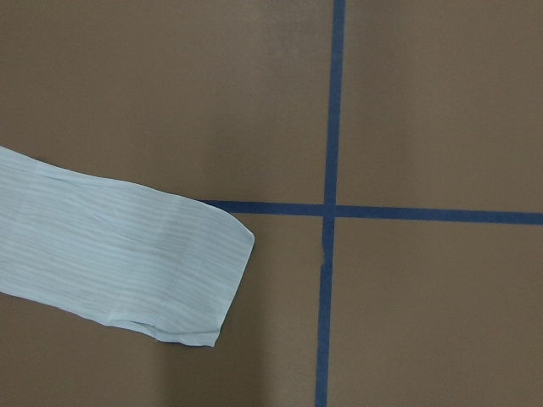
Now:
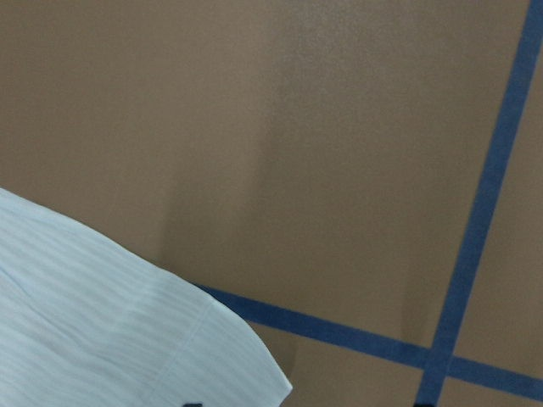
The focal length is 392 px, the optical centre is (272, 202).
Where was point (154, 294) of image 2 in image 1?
[176, 209]
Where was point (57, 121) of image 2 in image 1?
[109, 135]
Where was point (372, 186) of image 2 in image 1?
[274, 129]
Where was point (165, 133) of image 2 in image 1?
[164, 128]
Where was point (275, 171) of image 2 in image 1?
[223, 133]
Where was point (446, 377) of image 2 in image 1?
[335, 217]
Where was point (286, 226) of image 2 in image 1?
[235, 160]
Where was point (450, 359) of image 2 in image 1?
[335, 207]
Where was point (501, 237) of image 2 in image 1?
[345, 139]
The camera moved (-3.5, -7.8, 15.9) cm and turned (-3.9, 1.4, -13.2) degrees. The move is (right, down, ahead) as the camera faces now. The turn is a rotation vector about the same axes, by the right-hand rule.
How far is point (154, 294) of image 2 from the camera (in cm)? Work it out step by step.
In image 1: (176, 209)
Lens distortion: small
Without the rotation = (176, 209) rotated by (3.9, -1.4, 13.2) degrees = (170, 159)
Disparity in y = 159 - 294 = -135 px
Pixels from centre = 159 - 202 = -43 px
Depth = (focal length · move down - pixels from centre · move ahead) / disparity = (392 · (-7.8) - (-43) · 15.9) / (-135) = (-3057.6 - (-683.7)) / (-135) = -2373.9 / (-135) = 17.6 cm
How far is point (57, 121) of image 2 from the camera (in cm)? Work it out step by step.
In image 1: (109, 135)
Lens distortion: small
Without the rotation = (109, 135) rotated by (3.9, -1.4, 13.2) degrees = (118, 69)
Disparity in x = 118 - 57 = 61 px
Pixels from centre = 118 - 272 = -154 px
Depth = (focal length · move right - pixels from centre · move ahead) / disparity = (392 · (-3.5) - (-154) · 15.9) / 61 = (-1372 - (-2448.6)) / 61 = 1076.6 / 61 = 17.6 cm
